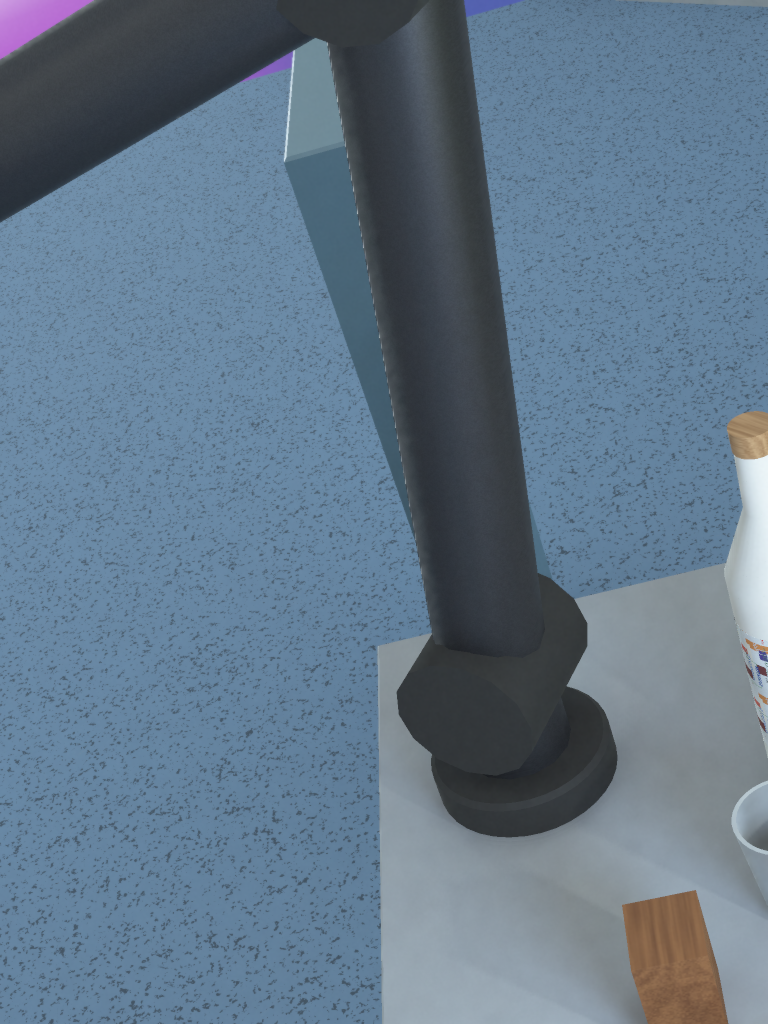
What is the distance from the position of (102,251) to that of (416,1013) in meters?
3.794

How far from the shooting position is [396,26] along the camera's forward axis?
1.014 m

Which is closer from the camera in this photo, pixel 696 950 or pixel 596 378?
pixel 696 950

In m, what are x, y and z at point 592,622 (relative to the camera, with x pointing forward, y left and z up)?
(1.577, -0.175, -0.093)

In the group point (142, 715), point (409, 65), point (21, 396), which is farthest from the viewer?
point (21, 396)

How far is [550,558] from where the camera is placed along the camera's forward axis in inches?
126.72

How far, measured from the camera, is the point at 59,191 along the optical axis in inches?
208.73

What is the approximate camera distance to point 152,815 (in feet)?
9.740

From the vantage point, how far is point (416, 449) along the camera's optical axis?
1.229 m

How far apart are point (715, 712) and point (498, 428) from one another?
1.162 feet

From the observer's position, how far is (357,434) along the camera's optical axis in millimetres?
3741

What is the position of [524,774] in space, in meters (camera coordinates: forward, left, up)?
(1.395, -0.104, -0.195)

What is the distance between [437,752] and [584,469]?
6.776 ft

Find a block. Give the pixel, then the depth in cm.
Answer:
(674,961), 116.0 cm

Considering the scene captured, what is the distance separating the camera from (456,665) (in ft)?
4.332

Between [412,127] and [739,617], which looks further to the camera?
[739,617]

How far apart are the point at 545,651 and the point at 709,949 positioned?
0.255m

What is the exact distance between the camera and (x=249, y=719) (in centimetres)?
309.7
